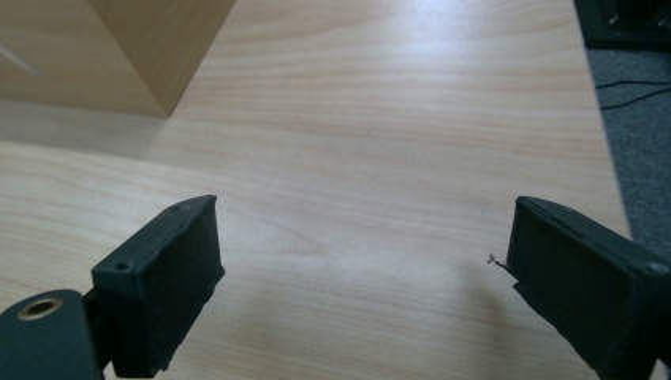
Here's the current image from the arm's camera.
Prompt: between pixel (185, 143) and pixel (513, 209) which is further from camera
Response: That's pixel (185, 143).

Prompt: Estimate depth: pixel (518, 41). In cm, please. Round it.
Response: It's roughly 16 cm from the lens.

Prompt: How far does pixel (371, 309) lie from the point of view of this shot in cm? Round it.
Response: The camera is 11 cm from pixel (371, 309).

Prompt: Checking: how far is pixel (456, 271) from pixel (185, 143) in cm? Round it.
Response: Just about 12 cm.

